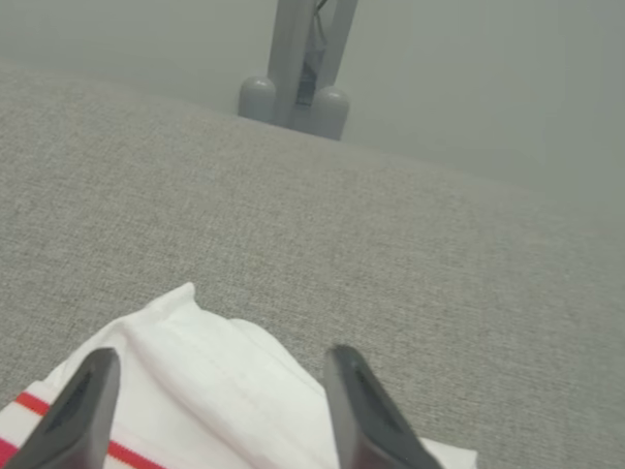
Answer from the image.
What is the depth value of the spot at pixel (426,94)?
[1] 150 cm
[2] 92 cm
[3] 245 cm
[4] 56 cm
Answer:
[4]
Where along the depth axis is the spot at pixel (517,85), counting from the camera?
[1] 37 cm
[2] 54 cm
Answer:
[2]
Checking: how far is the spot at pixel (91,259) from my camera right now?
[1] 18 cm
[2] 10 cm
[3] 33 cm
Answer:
[1]
